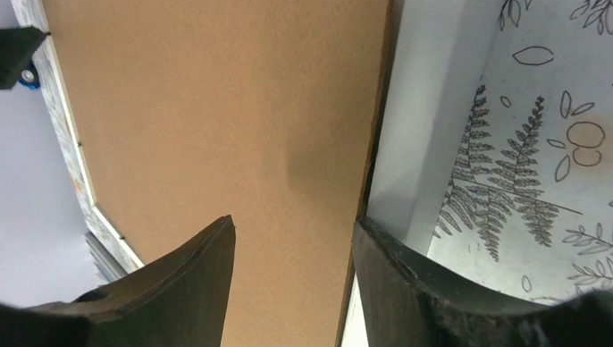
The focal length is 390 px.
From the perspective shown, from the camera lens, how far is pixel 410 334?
0.259ft

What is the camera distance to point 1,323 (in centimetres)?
3.7

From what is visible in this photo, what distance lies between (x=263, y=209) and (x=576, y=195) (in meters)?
0.138

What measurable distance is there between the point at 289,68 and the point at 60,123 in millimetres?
601

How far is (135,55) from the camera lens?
0.864ft

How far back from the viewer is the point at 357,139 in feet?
0.466

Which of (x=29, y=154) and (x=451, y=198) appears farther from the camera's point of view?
(x=29, y=154)

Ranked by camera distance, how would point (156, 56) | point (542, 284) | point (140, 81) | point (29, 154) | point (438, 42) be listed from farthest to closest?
point (29, 154)
point (140, 81)
point (156, 56)
point (542, 284)
point (438, 42)

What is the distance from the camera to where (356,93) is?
135 millimetres

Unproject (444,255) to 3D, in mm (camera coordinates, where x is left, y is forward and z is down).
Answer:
(-57, 160, 34)

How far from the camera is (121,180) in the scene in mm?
384

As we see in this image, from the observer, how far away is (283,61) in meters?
0.157

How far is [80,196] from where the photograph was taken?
0.683m

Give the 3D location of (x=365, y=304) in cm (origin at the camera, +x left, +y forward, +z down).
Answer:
(-2.0, 13.1, 4.4)

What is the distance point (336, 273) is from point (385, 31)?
0.109m

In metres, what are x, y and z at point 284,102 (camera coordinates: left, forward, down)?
(0.009, 0.166, -0.030)

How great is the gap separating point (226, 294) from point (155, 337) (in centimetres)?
6.5

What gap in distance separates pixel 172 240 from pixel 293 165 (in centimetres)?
20.1

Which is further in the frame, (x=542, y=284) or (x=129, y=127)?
(x=129, y=127)

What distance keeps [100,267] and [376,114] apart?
32.48 inches

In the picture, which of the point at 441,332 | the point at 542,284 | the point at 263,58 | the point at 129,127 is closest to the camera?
the point at 441,332

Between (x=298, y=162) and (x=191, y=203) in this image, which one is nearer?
(x=298, y=162)

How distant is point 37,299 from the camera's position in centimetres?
75.7
